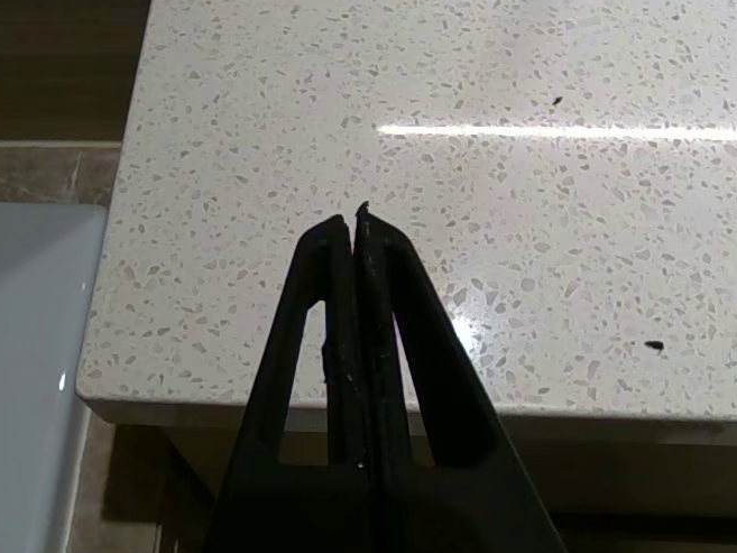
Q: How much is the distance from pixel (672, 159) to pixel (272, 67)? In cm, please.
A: approx. 17.7 cm
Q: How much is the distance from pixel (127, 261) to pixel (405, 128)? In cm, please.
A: approx. 13.1 cm
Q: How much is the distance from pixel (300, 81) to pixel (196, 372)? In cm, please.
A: approx. 14.3 cm
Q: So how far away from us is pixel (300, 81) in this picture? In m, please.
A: approx. 0.330 m
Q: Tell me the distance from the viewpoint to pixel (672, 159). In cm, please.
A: approx. 31.8 cm
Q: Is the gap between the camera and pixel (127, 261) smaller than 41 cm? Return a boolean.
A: true
